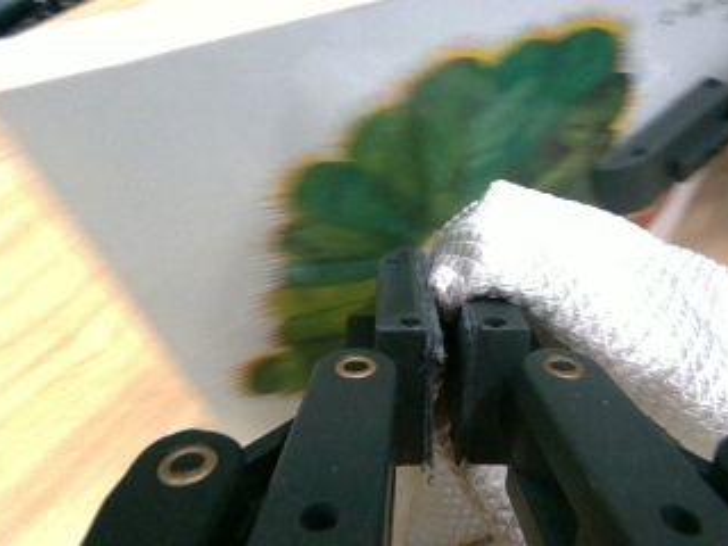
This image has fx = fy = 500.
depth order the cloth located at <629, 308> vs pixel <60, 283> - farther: Pixel <60, 283>
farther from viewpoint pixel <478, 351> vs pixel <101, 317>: Pixel <101, 317>
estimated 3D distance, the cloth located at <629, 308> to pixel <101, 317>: 20 centimetres
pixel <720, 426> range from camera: 9 centimetres
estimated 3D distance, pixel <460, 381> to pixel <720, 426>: 5 centimetres
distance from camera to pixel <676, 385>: 9 centimetres
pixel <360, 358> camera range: 8 centimetres
